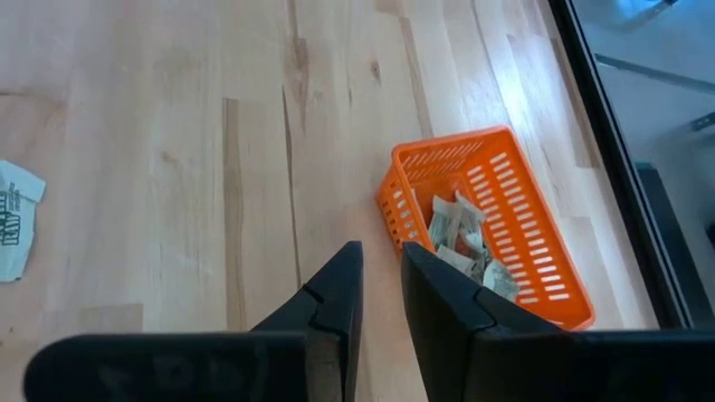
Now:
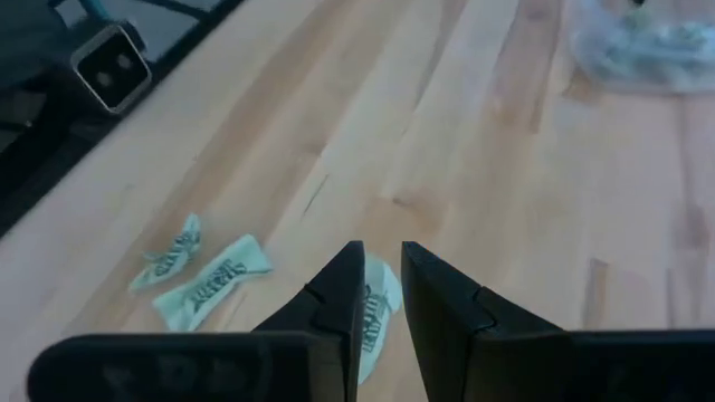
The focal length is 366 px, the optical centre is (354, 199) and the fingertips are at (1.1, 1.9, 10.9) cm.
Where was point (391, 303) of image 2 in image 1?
[28, 194]
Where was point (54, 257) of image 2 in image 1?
out of view
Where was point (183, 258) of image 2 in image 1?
out of view
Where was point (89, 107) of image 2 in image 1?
out of view
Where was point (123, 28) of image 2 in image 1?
out of view
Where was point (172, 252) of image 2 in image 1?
out of view
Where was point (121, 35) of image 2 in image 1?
out of view
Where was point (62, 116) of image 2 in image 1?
out of view
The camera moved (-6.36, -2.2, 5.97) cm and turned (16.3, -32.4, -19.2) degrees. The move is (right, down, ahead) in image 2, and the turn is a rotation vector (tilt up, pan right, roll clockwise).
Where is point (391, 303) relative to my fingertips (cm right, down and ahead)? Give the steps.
Match in image 1: (28, 194)
Lens distortion: small
Without the rotation = (28, 194) rotated by (-16.3, 32.4, 19.2) degrees = (290, 236)
Shift in x = 290 - 391 = -101 px
Pixels from centre = 290 - 354 = -64 px
Depth = (focal length · move right - pixels from centre · move ahead) / shift = (366 · (-6.36) - (-64) · 5.97) / (-101) = (-2327.76 - (-382.08)) / (-101) = -1945.68 / (-101) = 19.3 cm
Right of the camera = (x - centre x) · depth / focal length = (391 - 354) · 19.3 / 366 = 2.0 cm
Down from the camera = (y - centre y) · depth / focal length = (303 - 199) · 19.3 / 366 = 5.5 cm
From the fingertips = (right, down, depth) - fingertips = (2.0, 5.5, 19.3) - (1.1, 1.9, 10.9) = (0.9, 3.6, 8.4) cm
Between the fingers? no
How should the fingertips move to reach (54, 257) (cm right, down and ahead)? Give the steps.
Match in image 1: out of view, so can't triangulate
Depth ≈ 20.4 cm
Right of the camera ≈ -17.0 cm
Down from the camera ≈ 3.3 cm
From the fingertips = (right, down, depth) - fingertips = (-17.0, 3.3, 20.4) - (1.1, 1.9, 10.9) = (-18.1, 1.4, 9.5) cm
Between the fingers? no
